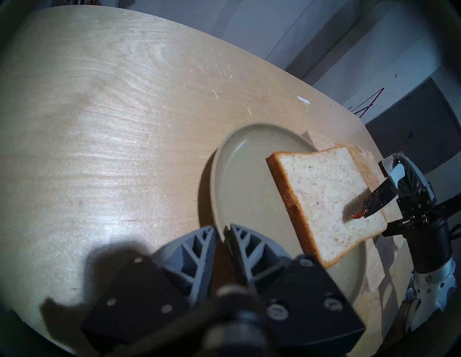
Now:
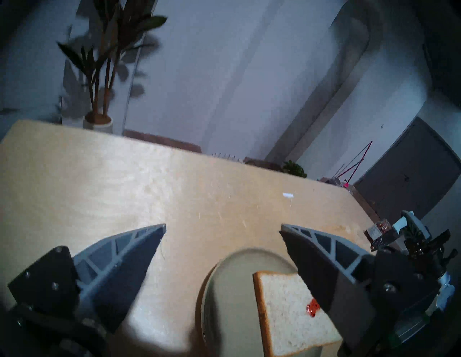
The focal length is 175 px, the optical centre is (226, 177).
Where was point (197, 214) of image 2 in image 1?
[182, 85]
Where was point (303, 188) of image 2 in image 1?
[320, 100]
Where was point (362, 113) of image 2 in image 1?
[380, 54]
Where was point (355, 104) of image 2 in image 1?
[373, 42]
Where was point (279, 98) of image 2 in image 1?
[293, 15]
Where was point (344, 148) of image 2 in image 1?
[355, 87]
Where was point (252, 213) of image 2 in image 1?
[260, 104]
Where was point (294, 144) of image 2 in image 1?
[304, 75]
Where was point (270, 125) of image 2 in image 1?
[280, 48]
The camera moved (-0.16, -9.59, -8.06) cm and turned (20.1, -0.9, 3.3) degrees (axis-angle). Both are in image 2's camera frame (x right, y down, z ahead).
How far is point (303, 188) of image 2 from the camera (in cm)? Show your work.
In image 1: (320, 100)
Lens distortion: too large to triangulate
Estimated depth ≈ 58.0 cm
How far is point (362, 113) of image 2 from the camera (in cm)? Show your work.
In image 1: (380, 54)
Lens distortion: too large to triangulate
Estimated depth ≈ 207.1 cm
